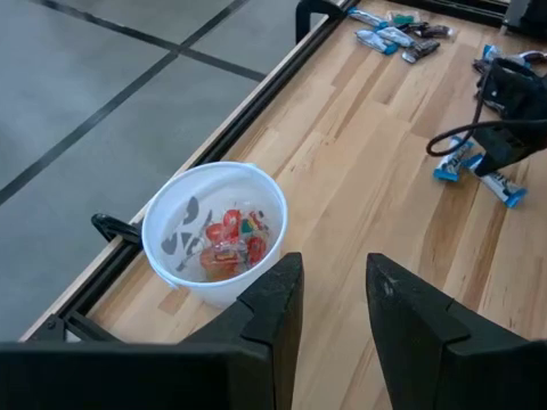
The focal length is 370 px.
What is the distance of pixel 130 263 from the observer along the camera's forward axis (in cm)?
48.8

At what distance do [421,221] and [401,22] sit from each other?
1.589ft

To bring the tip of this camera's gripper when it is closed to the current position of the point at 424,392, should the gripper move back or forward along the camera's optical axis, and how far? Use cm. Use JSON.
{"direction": "back", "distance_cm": 4.1}

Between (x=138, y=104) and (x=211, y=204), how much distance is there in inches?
70.36

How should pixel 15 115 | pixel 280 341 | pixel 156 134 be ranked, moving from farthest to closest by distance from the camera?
1. pixel 15 115
2. pixel 156 134
3. pixel 280 341

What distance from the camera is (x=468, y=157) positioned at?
53.3cm

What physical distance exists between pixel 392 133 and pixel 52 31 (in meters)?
2.749

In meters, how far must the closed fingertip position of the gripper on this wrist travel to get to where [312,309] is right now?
0.344

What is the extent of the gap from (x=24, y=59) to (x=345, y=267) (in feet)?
8.764

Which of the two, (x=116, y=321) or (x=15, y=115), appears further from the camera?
(x=15, y=115)

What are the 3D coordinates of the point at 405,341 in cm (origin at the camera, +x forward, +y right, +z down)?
(7.5, 2.8, 2.9)

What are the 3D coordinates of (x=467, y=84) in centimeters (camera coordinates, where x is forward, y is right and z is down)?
(63.5, 34.9, -21.7)

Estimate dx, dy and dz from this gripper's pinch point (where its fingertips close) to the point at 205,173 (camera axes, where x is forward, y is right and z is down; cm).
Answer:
(31.9, -9.5, -5.5)

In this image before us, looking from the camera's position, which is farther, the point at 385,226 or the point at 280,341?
the point at 385,226

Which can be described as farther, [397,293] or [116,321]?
[116,321]

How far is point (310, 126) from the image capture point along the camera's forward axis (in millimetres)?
605

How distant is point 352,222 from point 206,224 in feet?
0.631

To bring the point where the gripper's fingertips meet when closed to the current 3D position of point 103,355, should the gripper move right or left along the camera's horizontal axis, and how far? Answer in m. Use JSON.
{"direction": "left", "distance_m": 0.035}

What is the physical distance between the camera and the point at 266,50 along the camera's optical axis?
224.2cm

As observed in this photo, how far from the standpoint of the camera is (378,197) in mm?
515

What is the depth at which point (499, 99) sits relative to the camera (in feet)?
1.491

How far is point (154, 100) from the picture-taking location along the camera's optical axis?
2.048 metres

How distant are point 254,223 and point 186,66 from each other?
200.2 cm

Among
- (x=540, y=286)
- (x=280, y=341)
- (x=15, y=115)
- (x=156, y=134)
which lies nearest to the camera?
(x=280, y=341)

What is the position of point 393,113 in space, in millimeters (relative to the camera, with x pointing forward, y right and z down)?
(608, 203, -155)

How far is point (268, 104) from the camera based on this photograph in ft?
2.106

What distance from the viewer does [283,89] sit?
663 millimetres
